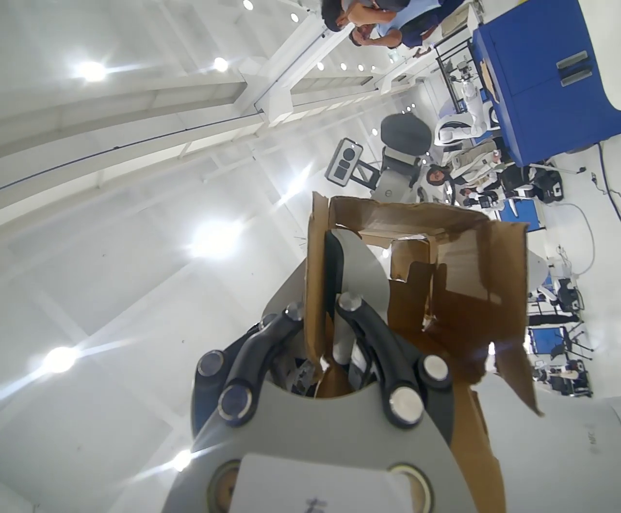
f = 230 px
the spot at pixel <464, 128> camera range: 1.76 m
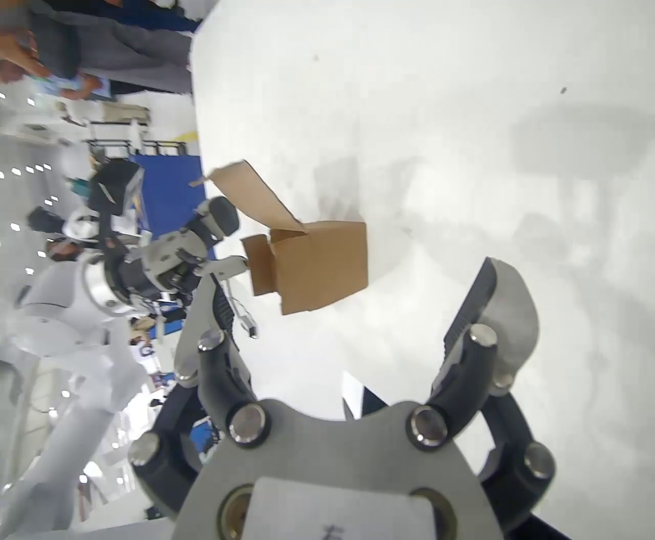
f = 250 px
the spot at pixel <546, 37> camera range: 0.14 m
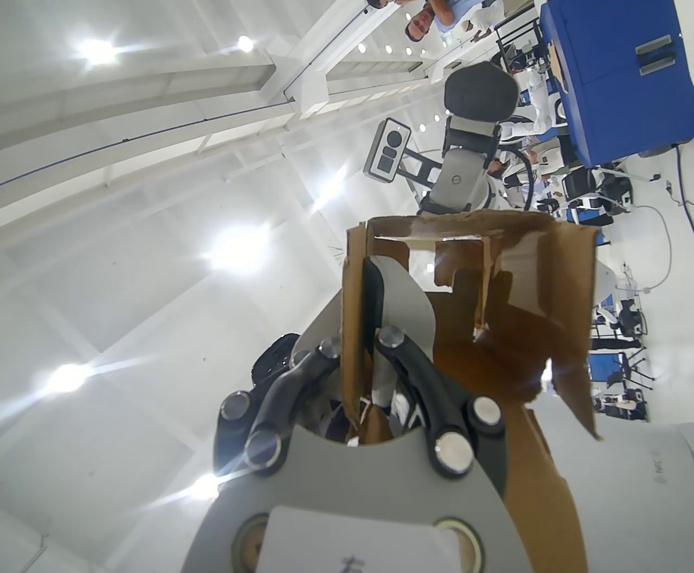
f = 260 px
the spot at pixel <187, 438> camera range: 3.11 m
